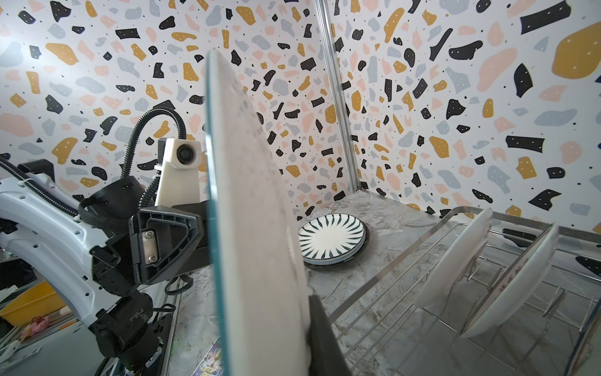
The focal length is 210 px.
[request] What depth would a depth sensor at the camera report for the spot at pixel (398, 105) (cm)? Number only.
[reply] 60.9
[request] What's the camera's distance to the spot at pixel (110, 297) (cm)? Number only.
[reply] 36.9
[request] What's the straight distance from the spot at pixel (480, 114) over to the spot at pixel (76, 98) (cm)? Number only.
[reply] 98.8
[request] How far are the spot at pixel (245, 47) and the spot at pixel (398, 105) from each other (cm)? Number only.
[reply] 51.5
[request] Give me the depth of the spot at pixel (76, 98). (in cm) Number only.
[reply] 56.5
[request] What's the camera depth reading for the spot at pixel (480, 114) (cm)? Number only.
[reply] 43.8
[request] checking depth order, the spot at pixel (82, 321) or the spot at pixel (112, 232) nearer the camera?
[reply] spot at pixel (112, 232)
